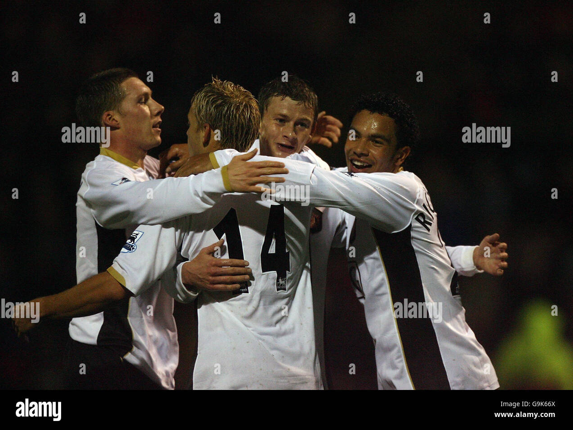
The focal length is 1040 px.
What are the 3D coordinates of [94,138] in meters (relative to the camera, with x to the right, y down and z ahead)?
(-1.04, -0.41, 5.62)

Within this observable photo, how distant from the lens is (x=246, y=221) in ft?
14.8

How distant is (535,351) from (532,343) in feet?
0.23

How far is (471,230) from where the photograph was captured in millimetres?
7763

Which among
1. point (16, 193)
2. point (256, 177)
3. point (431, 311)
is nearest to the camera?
point (256, 177)

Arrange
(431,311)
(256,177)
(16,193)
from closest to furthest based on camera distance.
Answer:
1. (256,177)
2. (431,311)
3. (16,193)

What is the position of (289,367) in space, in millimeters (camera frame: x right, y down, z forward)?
(11, 650, 4426)

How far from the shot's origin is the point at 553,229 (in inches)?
302

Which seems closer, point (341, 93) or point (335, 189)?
point (335, 189)

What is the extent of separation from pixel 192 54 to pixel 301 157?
1.97 metres

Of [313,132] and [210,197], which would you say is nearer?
[210,197]

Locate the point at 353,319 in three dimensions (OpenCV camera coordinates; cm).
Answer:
(49, 75, 751)

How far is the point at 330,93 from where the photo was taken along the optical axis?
7723mm

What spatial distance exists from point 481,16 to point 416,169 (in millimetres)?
1239

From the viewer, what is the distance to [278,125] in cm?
559

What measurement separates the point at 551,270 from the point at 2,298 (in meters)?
3.93

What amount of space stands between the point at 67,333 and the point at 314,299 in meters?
2.39

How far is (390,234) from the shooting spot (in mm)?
5040

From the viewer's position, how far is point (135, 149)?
5.67 m

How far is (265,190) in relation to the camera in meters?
4.25

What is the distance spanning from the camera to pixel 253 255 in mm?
4473

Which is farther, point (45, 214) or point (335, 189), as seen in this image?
point (45, 214)

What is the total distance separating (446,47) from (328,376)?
3.09 m
